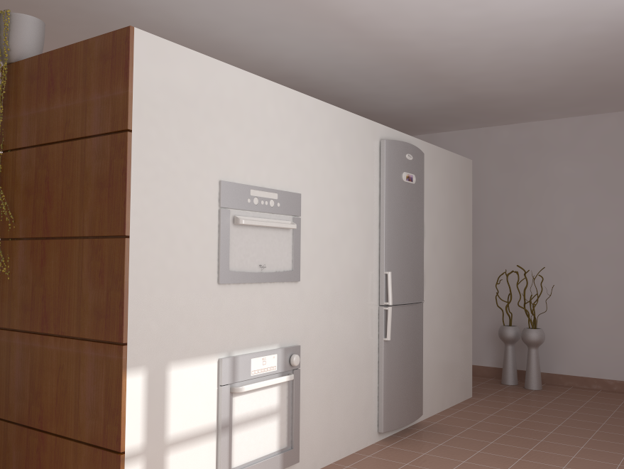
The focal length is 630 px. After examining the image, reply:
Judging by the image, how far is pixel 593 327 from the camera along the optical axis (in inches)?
228

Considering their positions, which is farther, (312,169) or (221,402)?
(312,169)

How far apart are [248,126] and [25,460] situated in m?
1.75

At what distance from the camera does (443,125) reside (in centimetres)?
635

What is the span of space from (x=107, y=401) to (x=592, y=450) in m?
2.95

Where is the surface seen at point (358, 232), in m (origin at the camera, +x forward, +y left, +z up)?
(3.78, -0.28, 0.01)

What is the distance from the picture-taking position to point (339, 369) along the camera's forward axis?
358 cm

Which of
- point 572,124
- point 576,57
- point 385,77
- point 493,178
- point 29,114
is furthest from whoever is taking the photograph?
point 493,178

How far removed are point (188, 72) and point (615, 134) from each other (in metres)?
4.53

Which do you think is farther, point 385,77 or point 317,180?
point 385,77

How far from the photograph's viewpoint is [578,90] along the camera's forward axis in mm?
5064

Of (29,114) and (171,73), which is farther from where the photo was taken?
(29,114)

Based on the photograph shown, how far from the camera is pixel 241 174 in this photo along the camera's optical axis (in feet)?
9.48

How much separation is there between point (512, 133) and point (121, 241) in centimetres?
487

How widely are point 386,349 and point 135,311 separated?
2008mm

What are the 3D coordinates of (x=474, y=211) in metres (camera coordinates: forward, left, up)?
(6.46, -1.65, 0.23)

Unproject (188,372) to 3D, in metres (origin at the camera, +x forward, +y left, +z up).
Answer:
(2.59, 0.51, -0.57)

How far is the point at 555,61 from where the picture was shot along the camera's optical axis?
435 cm

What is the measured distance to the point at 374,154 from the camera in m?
3.96

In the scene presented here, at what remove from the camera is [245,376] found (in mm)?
2858

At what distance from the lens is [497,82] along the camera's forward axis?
484 cm

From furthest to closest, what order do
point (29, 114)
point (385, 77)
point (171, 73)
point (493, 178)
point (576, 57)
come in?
point (493, 178) → point (385, 77) → point (576, 57) → point (29, 114) → point (171, 73)

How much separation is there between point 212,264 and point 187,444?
0.75 meters
